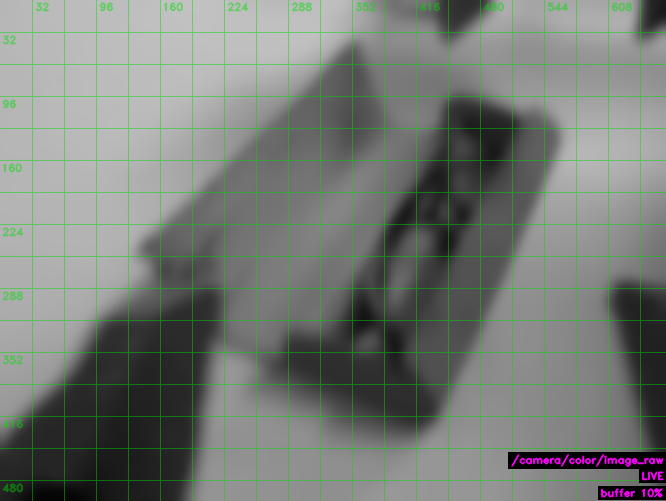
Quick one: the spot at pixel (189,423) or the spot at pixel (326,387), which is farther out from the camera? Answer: The spot at pixel (326,387) is deeper.
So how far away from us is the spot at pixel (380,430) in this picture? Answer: Close to 20.9 centimeters.
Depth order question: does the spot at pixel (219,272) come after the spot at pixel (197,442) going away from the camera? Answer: Yes.
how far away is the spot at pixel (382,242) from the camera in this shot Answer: 26.7 centimeters, roughly.
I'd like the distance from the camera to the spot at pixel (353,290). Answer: 25.0 centimeters or so.
